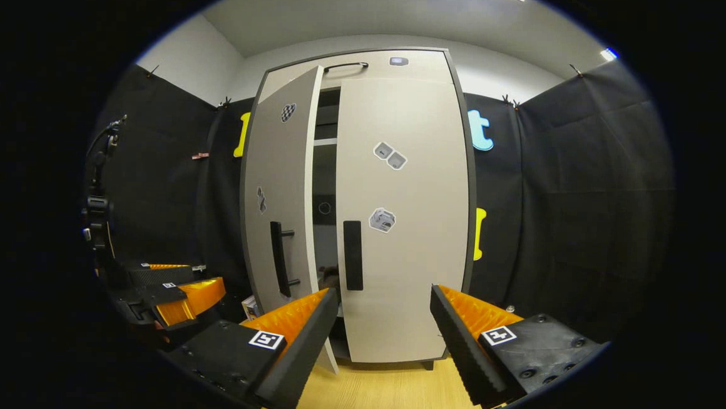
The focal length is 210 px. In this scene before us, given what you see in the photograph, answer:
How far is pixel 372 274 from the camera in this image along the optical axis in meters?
0.359

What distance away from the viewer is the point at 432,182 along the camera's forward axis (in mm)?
354

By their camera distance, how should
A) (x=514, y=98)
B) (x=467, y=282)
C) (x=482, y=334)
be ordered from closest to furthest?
(x=482, y=334) < (x=467, y=282) < (x=514, y=98)

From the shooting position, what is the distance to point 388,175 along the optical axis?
1.170 feet

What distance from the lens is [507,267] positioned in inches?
36.30

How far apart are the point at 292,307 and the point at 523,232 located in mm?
1256

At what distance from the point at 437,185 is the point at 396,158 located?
96mm

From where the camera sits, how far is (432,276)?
1.161ft

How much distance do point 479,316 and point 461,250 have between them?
0.992 feet

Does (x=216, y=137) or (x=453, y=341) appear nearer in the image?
(x=453, y=341)

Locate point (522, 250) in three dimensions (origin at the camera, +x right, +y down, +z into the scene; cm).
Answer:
(92.6, 31.2, 87.2)

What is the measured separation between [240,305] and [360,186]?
101.9cm

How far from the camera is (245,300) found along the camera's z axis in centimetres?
48.4

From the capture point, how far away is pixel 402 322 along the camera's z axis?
0.359 meters

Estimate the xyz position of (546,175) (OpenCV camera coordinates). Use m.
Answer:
(0.969, -0.176, 0.727)

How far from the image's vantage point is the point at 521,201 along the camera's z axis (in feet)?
3.011

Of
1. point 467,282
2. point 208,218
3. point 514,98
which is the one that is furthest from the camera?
point 514,98

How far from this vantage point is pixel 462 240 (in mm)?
351

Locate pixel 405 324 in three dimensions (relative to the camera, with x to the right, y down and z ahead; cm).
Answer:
(8.8, 29.9, 35.9)

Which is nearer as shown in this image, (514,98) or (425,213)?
(425,213)

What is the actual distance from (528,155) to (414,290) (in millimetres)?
1149

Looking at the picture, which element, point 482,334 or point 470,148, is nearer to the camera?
point 482,334

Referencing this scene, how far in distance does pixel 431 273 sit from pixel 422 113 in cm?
36.3
